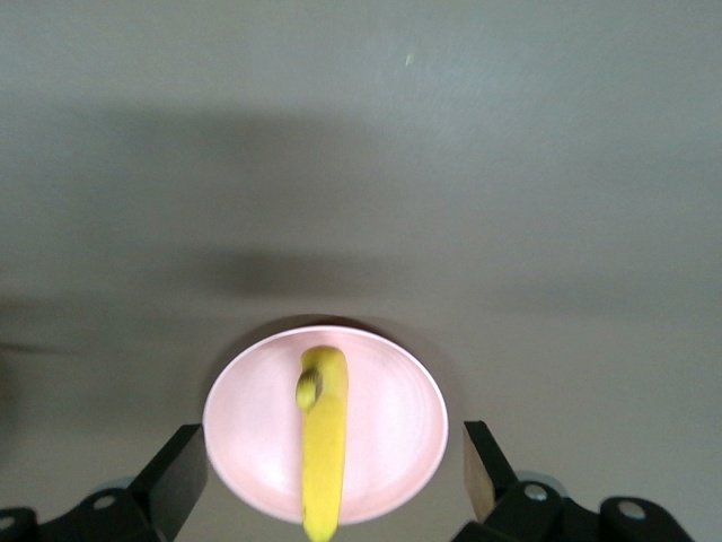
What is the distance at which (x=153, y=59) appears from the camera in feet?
0.920

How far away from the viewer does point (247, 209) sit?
0.314 metres

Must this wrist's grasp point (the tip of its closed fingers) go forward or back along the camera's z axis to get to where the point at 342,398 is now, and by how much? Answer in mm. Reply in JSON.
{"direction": "forward", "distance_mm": 172}

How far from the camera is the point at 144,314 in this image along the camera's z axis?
1.110 ft

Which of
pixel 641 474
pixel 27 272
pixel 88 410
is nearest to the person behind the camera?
pixel 27 272

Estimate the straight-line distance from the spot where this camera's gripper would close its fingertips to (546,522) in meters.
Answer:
0.087

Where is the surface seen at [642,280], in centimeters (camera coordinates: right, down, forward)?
(21.9, 0.6, 34.1)

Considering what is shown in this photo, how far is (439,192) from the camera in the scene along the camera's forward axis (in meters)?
0.314

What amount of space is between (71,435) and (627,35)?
20.71 inches

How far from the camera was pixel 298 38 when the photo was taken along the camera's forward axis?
27.9cm

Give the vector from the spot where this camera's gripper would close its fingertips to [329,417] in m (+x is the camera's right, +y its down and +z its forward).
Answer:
(-0.015, 0.049, 0.164)

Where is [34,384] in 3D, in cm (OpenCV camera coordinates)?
(-27.1, 9.2, 35.6)

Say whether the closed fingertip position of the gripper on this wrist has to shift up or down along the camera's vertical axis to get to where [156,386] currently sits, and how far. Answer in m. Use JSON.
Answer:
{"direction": "down", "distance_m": 0.035}

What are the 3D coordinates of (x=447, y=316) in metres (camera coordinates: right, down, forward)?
(0.066, 0.035, 0.346)

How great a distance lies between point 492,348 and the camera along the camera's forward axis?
35.7 centimetres

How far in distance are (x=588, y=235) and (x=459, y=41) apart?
169 millimetres

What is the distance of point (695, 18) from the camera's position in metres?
0.281

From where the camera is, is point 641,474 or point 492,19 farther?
point 641,474

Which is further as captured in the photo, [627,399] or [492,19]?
[627,399]

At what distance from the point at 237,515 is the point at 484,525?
393 mm

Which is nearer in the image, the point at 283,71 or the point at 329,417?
the point at 283,71

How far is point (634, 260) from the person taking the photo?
33.5cm

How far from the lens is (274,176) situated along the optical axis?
30.7 cm

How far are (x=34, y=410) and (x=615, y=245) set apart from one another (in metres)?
0.490

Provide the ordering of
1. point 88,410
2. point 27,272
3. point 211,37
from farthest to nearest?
point 88,410
point 27,272
point 211,37

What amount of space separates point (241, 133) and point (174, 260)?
0.352ft

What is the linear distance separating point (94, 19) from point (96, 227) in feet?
0.446
